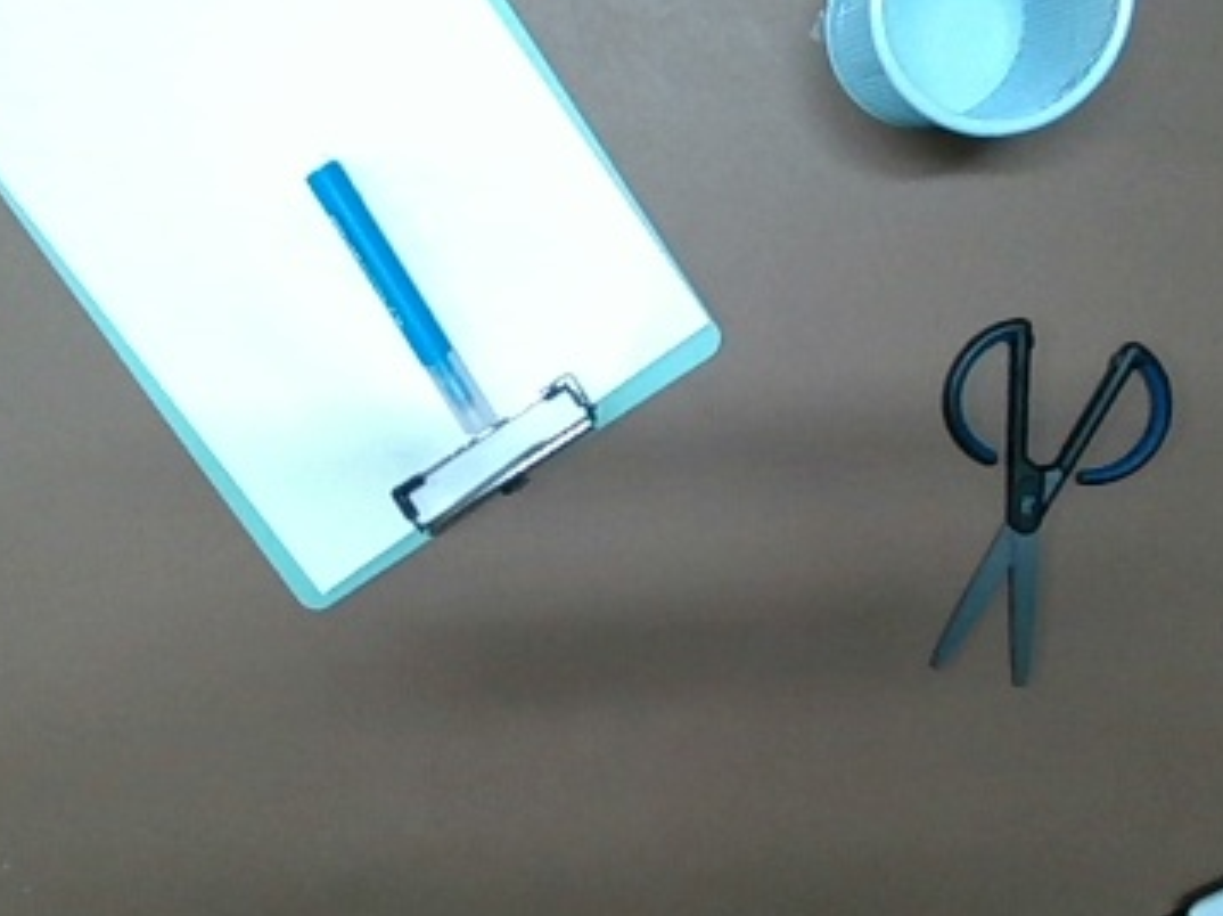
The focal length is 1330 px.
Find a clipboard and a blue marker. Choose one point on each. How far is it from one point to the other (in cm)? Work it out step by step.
Clipboard: at (240, 5), depth ≈ 54.1 cm
Blue marker: at (333, 186), depth ≈ 54.3 cm
Offset across the image ≈ 8.4 cm
Depth offset = 54.3 - 54.1 = 0.2 cm
Total distance = sqrt(offset across the image^2 + depth offset^2) = sqrt(8.4^2 + 0.2^2) = 8.4 cm
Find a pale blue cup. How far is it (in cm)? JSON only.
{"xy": [978, 15], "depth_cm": 53.0}
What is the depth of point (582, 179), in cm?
55.4
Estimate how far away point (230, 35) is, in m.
0.544
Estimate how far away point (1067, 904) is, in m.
0.624
